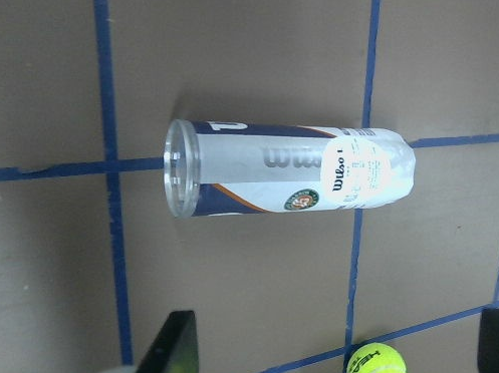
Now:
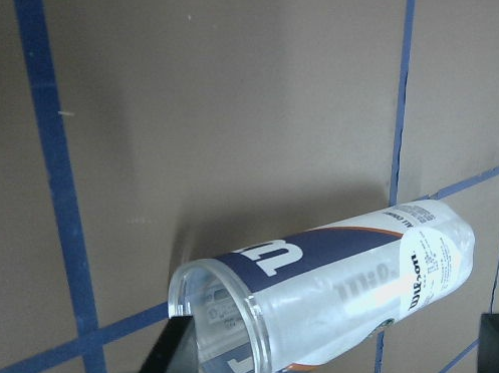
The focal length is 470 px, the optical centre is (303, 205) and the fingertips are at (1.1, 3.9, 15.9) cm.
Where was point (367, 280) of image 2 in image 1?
[291, 153]
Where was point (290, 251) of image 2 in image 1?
[239, 125]
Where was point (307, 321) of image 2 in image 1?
[231, 160]
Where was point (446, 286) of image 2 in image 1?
[374, 186]
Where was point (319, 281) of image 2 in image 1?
[249, 142]
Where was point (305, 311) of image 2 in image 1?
[232, 154]
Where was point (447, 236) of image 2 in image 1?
[381, 147]
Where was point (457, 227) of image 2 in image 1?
[397, 146]
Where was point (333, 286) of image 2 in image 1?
[259, 148]
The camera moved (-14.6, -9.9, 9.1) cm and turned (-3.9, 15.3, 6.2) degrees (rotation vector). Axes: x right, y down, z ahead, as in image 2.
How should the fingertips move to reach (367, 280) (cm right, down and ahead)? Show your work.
Match in image 1: (291, 153)
Lens distortion: small
With the camera's turn undone = (291, 153) rotated by (3.9, -15.3, -6.2) degrees = (153, 126)
Parallax in x = 153 - 367 = -214 px
Pixels from centre = 153 - 303 = -150 px
Depth = (focal length · move right - pixels from centre · move ahead) / parallax = (470 · (-14.6) - (-150) · 9.1) / (-214) = (-6862 - (-1365)) / (-214) = -5497 / (-214) = 25.7 cm
Right of the camera = (x - centre x) · depth / focal length = (367 - 303) · 25.7 / 470 = 3.5 cm
Down from the camera = (y - centre y) · depth / focal length = (280 - 205) · 25.7 / 470 = 4.1 cm
From the fingertips = (right, down, depth) - fingertips = (3.5, 4.1, 25.7) - (1.1, 3.9, 15.9) = (2.4, 0.2, 9.8) cm
Would the fingertips close on that exact spot? no
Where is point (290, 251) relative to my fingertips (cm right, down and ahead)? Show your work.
Match in image 1: (239, 125)
Lens distortion: small
With the camera's turn undone = (239, 125) rotated by (3.9, -15.3, -6.2) degrees = (90, 99)
Parallax in x = 90 - 290 = -200 px
Pixels from centre = 90 - 303 = -213 px
Depth = (focal length · move right - pixels from centre · move ahead) / parallax = (470 · (-14.6) - (-213) · 9.1) / (-200) = (-6862 - (-1938.3)) / (-200) = -4923.7 / (-200) = 24.6 cm
Right of the camera = (x - centre x) · depth / focal length = (290 - 303) · 24.6 / 470 = -0.7 cm
Down from the camera = (y - centre y) · depth / focal length = (251 - 205) · 24.6 / 470 = 2.4 cm
From the fingertips = (right, down, depth) - fingertips = (-0.7, 2.4, 24.6) - (1.1, 3.9, 15.9) = (-1.8, -1.5, 8.7) cm
Would the fingertips close on that exact spot? no
